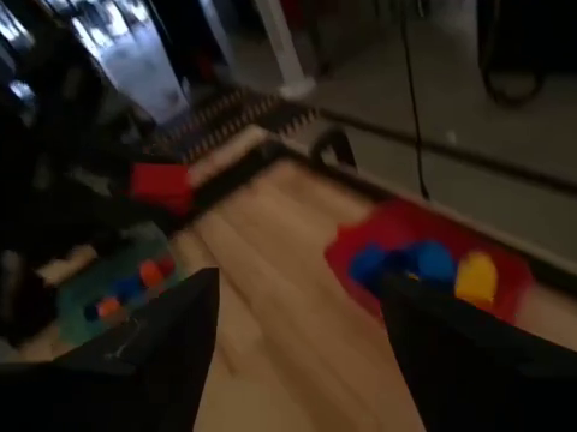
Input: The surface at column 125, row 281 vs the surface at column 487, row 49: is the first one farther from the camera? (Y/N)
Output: N.
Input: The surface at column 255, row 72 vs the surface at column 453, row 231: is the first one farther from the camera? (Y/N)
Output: Y.
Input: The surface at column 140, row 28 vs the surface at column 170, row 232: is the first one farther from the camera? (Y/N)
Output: Y.
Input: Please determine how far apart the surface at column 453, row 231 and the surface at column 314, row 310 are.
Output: 19.0cm.
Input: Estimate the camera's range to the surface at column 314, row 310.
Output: 49.5cm.
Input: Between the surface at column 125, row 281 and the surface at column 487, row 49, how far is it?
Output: 232.4cm.
